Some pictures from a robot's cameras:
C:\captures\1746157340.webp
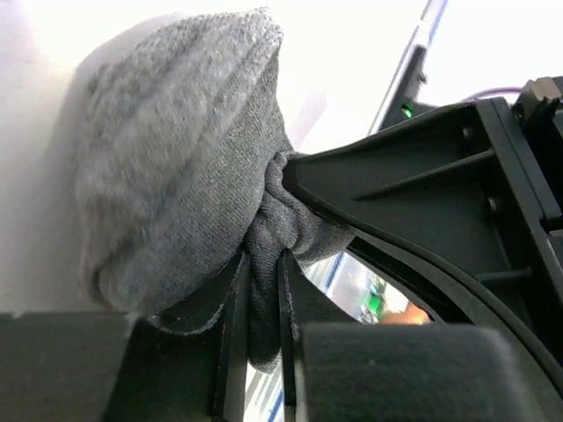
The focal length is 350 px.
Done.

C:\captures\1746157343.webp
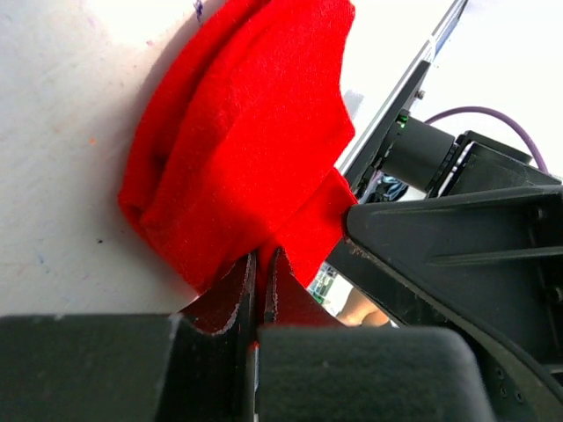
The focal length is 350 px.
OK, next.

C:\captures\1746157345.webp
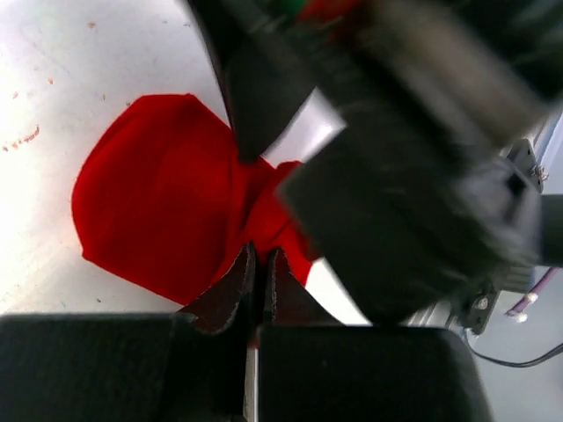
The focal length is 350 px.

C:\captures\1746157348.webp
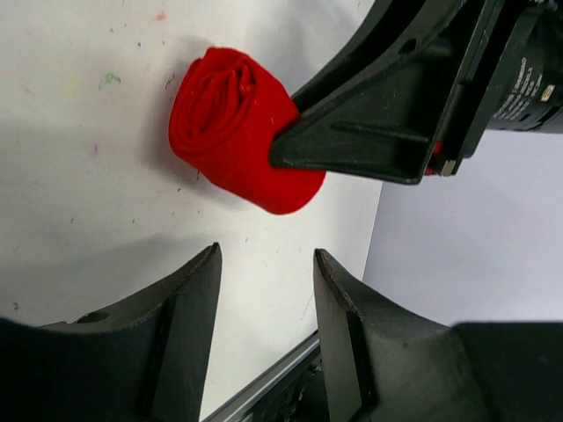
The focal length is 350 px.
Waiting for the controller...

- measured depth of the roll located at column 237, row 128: 0.132m.
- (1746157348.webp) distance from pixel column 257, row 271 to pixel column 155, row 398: 0.205m.
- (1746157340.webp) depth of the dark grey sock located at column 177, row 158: 0.100m.
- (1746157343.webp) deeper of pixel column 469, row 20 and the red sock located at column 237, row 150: Pixel column 469, row 20.
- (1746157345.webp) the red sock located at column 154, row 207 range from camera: 0.145m.
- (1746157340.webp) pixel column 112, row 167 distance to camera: 0.085m.
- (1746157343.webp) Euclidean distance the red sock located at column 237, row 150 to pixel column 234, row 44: 0.026m.
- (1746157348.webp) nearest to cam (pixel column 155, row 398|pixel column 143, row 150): Pixel column 155, row 398.
